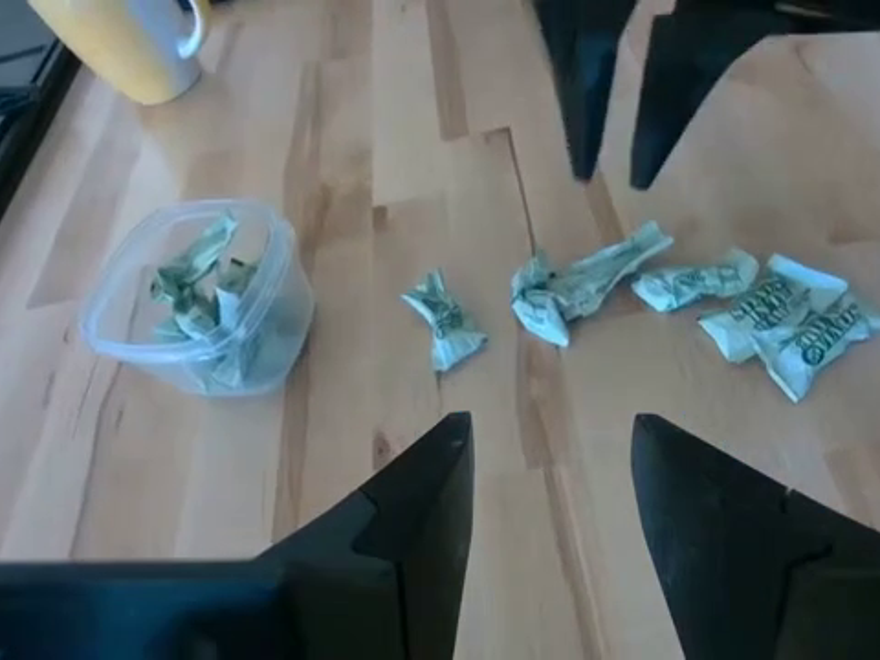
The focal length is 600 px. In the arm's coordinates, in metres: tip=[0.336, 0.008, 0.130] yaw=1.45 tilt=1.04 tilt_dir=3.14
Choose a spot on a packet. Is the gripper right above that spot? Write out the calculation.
Packet: at (798, 290)
Spot straight below the gripper: (601, 613)
Error right in the picture: about 0.097 m
Error up in the picture: about 0.120 m
Picture right, in the arm's axes = (cos(yaw), sin(yaw)) = (cos(1.45), sin(1.45)) = (0.121, 0.993)
Picture up, in the arm's axes = (-sin(yaw), cos(yaw)) = (-0.993, 0.121)
Move = error right * picture right + error up * picture up = 0.097 * (0.121, 0.993) + 0.120 * (-0.993, 0.121) = (-0.107, 0.111) m
Goal = tip + move = (0.336, 0.008) + (-0.107, 0.111) = (0.229, 0.119) m
Length of the move = sqrt((-0.107)^2 + 0.111^2) = 0.154 m
Lined up (within 0.02 m)? 0.154 >= 0.02, so no
